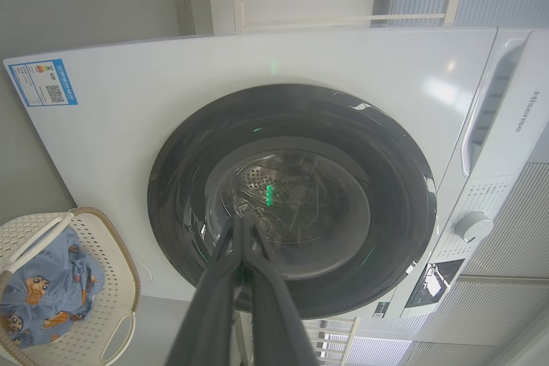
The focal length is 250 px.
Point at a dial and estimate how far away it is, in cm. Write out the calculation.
Location: (473, 226)
Opposite edges: (462, 239), (485, 215)
Size in the image = sqrt((485 - 462)^2 + (239 - 215)^2) = 33 px
Physical size ≈ 4.9 cm
Distance from the camera = focal length * physical size / size in the image = 250 * 4.9 / 33 = 37.1 cm
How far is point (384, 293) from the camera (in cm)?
44.2
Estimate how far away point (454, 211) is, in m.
0.380
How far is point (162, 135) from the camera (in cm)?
38.5
